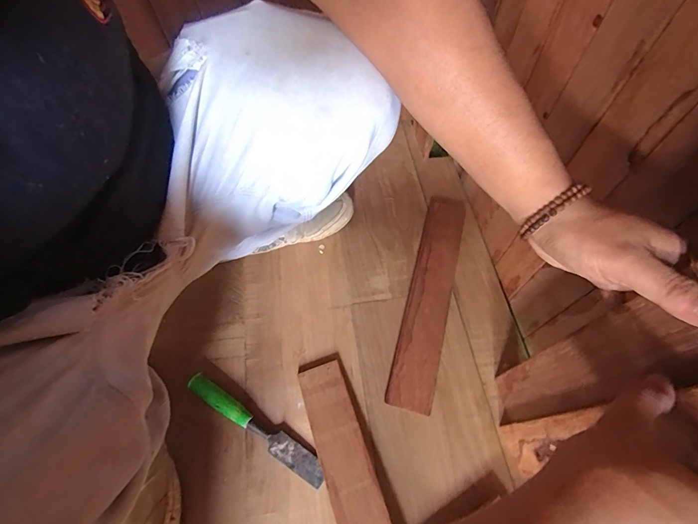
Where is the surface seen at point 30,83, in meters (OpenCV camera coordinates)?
(-0.153, -0.086, 0.172)

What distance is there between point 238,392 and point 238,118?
1.314 ft

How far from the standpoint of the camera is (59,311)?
0.777ft

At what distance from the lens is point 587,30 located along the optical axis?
36.5 centimetres

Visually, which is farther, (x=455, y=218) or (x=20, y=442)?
(x=455, y=218)

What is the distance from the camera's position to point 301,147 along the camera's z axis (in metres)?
0.296

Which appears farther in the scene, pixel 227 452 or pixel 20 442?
pixel 227 452

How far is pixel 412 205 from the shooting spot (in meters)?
0.699

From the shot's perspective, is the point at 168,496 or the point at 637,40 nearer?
the point at 637,40

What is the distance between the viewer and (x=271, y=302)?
609mm

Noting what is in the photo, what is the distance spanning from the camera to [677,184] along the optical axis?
0.288 m

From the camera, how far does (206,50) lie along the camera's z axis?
29.4 centimetres

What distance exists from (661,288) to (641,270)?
0.57 inches

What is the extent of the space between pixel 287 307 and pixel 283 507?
27.9cm

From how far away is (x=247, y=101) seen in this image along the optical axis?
292 millimetres

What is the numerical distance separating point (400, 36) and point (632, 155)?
24.7 cm

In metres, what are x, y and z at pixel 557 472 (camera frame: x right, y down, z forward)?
(0.120, 0.120, 0.205)

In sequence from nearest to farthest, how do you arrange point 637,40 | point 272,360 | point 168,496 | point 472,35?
point 472,35 → point 637,40 → point 168,496 → point 272,360

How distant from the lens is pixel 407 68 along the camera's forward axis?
262 millimetres

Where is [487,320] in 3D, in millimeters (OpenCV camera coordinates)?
(228, 95, 590)

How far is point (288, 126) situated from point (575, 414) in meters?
0.370

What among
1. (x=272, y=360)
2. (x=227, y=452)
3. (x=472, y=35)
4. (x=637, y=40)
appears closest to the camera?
(x=472, y=35)

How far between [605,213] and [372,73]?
19.7cm
